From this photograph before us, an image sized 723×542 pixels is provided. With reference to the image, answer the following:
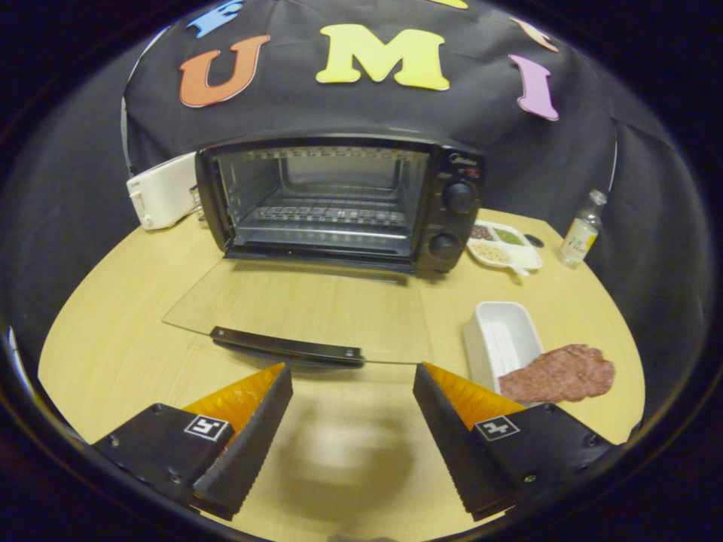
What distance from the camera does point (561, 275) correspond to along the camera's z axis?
0.353 meters

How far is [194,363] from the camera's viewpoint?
198 millimetres

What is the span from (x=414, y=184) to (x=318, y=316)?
225 mm

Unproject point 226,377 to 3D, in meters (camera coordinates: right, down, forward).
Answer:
(-0.135, 0.122, 0.192)

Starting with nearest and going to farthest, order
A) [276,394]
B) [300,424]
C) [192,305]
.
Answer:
[276,394] < [300,424] < [192,305]

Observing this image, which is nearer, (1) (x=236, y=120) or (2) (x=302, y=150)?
(2) (x=302, y=150)

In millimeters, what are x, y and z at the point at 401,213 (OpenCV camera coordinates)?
(67, -109, 386)

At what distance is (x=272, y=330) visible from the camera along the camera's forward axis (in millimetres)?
247

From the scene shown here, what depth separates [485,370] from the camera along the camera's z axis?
0.178 meters

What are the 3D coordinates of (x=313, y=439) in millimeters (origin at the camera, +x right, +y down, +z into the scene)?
(-39, 161, 151)

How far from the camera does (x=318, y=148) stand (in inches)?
8.84

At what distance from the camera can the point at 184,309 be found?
25.5 cm

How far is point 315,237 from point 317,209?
3.38 inches

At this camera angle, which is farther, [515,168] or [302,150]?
[515,168]

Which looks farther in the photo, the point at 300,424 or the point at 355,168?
the point at 355,168

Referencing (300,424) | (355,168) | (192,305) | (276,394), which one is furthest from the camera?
(355,168)

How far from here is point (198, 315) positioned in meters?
0.251

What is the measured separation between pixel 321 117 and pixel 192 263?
1.690ft

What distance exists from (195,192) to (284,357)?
0.437 m

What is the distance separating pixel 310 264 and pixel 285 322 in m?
0.114

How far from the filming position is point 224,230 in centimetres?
30.4

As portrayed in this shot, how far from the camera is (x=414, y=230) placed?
29.0 cm

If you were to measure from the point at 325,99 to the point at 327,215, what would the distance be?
0.432 metres
